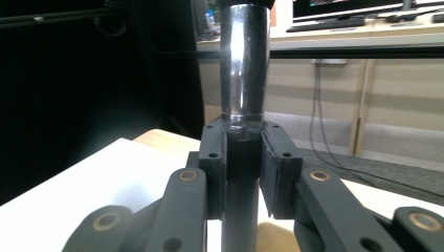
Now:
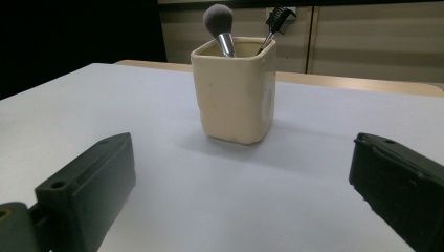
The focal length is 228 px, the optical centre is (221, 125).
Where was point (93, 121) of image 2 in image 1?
out of view
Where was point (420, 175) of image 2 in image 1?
on the gripper
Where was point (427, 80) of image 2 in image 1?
out of view
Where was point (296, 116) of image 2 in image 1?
out of view
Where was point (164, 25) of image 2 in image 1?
[204, 66]
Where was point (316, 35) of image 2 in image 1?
[372, 79]
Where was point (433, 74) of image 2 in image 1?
out of view
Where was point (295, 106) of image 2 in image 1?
out of view
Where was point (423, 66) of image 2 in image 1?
out of view
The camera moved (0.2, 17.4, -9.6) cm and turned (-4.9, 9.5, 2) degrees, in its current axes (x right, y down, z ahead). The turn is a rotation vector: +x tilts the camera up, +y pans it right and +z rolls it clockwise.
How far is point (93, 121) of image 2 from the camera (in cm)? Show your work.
Match in image 1: out of view, so can't triangulate
Estimated depth ~ 36.6 cm
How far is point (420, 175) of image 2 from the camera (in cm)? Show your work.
Match in image 1: it moves with the camera, so can't triangulate
Estimated depth ~ 6.3 cm
